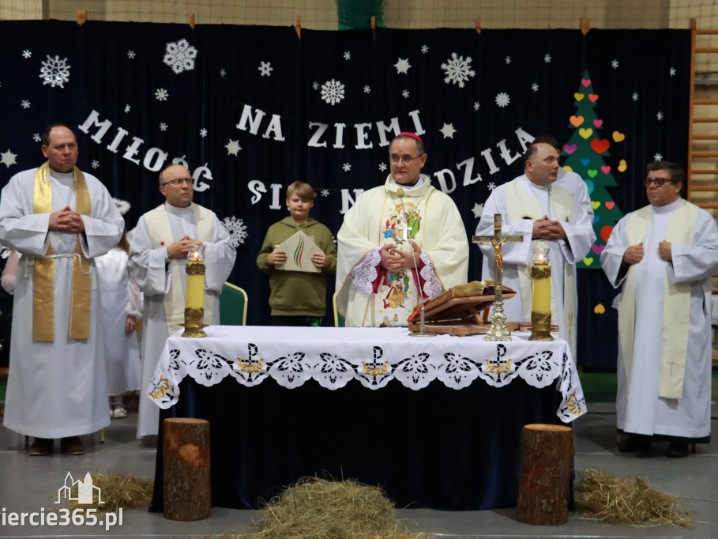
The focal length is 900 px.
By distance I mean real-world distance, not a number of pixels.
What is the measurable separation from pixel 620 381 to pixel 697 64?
504cm

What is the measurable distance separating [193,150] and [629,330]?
12.9 ft

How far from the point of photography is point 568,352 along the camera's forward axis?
11.8 feet

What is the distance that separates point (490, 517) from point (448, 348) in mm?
725

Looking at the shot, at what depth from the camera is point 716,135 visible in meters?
8.55

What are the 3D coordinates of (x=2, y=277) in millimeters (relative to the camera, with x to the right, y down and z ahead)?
(-2453, 57, 6207)

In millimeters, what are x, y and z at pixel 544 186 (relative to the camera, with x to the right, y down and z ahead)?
(1148, -511, 5592)

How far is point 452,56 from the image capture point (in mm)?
7629

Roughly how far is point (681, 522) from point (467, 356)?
1.13 meters

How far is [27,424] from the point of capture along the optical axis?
503 centimetres

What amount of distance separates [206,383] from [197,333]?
0.23 metres

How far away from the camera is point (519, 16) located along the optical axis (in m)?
9.12

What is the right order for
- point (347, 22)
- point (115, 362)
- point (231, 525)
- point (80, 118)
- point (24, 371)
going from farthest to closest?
1. point (347, 22)
2. point (80, 118)
3. point (115, 362)
4. point (24, 371)
5. point (231, 525)

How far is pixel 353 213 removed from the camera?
4848 mm

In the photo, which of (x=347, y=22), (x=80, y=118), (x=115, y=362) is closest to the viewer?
(x=115, y=362)

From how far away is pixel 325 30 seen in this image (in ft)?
25.2

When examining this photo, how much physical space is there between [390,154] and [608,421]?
9.51 ft

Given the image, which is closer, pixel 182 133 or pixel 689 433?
pixel 689 433

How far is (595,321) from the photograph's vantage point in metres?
8.09

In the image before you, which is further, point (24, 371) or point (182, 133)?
point (182, 133)

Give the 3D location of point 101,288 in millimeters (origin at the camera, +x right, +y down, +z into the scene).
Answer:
(-1813, 136, 6351)

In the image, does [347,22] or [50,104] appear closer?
[50,104]

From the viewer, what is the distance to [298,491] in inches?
140
